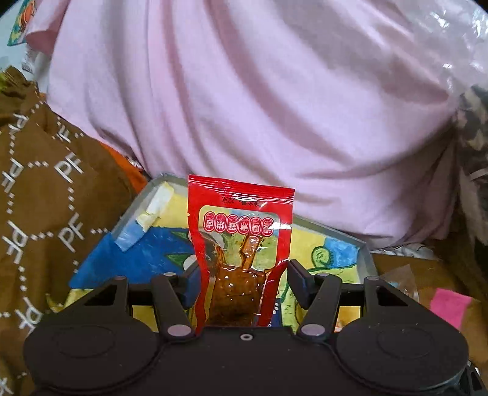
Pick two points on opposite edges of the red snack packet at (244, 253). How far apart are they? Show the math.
True size ≈ 5.8 cm
Edges: (195, 253), (289, 254)
Apparent size = √((289 - 195)² + (254 - 253)²) = 94 px
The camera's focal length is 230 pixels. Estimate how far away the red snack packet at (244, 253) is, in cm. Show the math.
Depth = focal length × true size / apparent size = 230 × 5.8 / 94 = 14.2 cm
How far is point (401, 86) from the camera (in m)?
0.288
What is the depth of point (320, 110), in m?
0.297
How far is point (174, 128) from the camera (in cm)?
29.3
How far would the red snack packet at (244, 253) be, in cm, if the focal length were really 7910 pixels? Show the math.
Depth = focal length × true size / apparent size = 7910 × 5.8 / 94 = 488.1 cm
